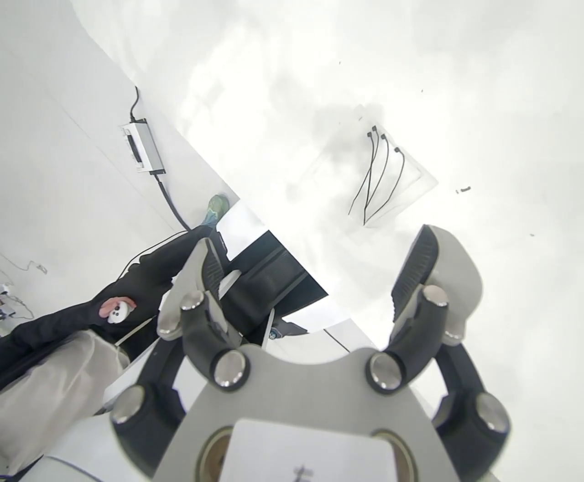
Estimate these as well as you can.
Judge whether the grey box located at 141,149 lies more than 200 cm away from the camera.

No

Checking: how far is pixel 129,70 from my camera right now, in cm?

25.8 cm

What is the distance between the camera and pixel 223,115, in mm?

245 mm

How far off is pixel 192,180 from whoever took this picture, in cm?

115.8 cm

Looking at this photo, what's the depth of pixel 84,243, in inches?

68.6 in

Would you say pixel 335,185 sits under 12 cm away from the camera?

No

